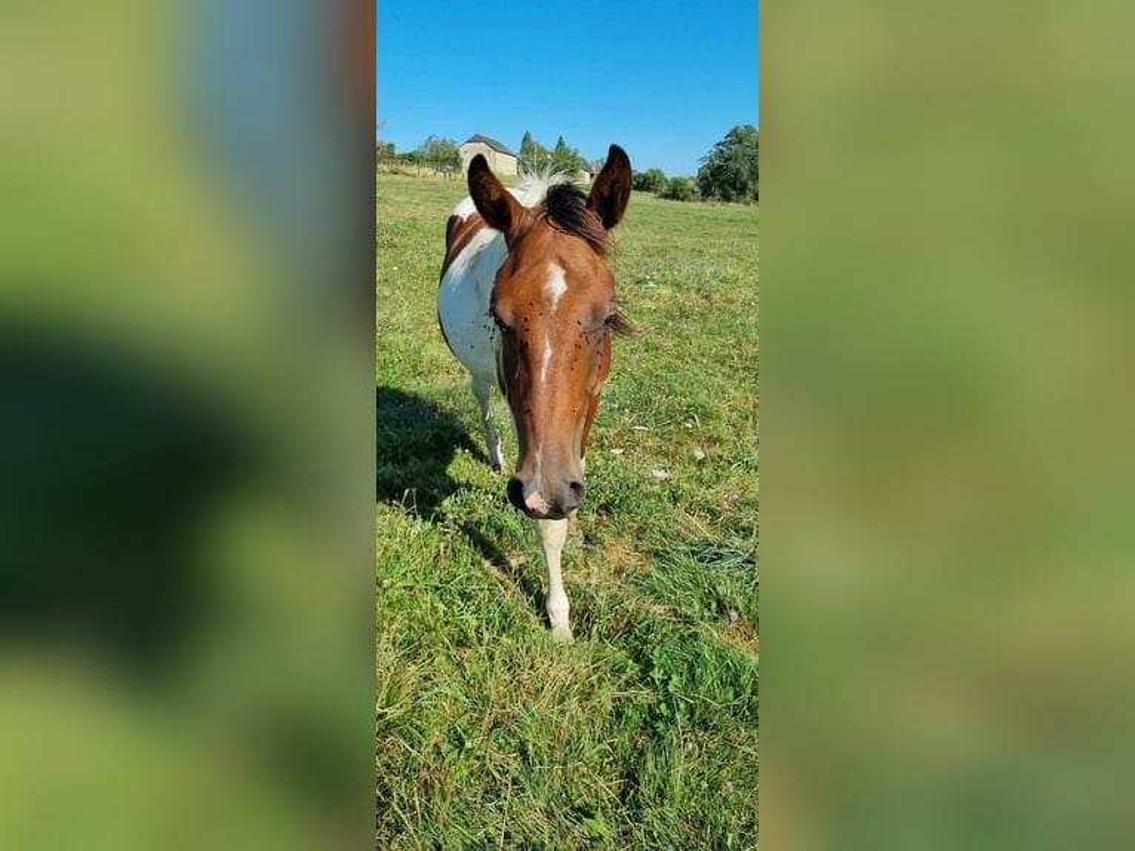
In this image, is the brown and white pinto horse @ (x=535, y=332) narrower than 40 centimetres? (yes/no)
No.
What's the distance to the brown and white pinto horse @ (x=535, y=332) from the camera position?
71.4 inches.
